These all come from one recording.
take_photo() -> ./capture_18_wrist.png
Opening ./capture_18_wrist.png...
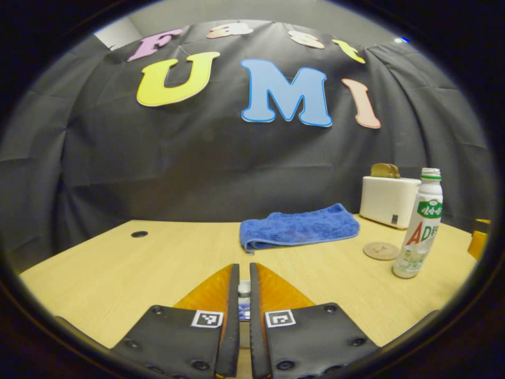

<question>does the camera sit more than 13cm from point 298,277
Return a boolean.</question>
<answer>true</answer>
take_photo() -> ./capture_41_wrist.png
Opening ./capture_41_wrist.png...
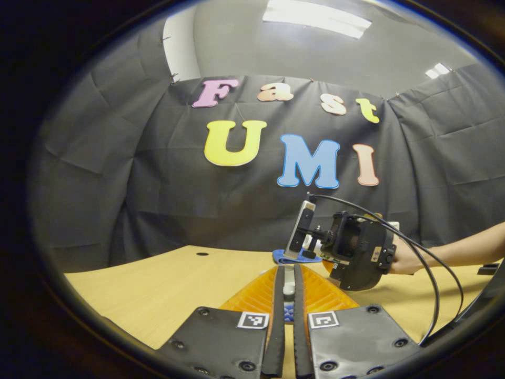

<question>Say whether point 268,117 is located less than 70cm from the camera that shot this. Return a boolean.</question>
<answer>false</answer>
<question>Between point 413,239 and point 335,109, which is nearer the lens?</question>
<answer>point 413,239</answer>
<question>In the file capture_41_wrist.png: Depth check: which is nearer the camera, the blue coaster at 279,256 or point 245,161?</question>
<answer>the blue coaster at 279,256</answer>
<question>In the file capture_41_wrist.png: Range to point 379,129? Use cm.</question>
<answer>around 88.3cm</answer>
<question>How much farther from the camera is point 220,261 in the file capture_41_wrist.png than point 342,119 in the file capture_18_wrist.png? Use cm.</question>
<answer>8.5cm</answer>
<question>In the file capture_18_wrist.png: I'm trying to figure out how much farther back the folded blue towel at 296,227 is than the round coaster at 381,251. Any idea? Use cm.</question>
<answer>around 14.5cm</answer>
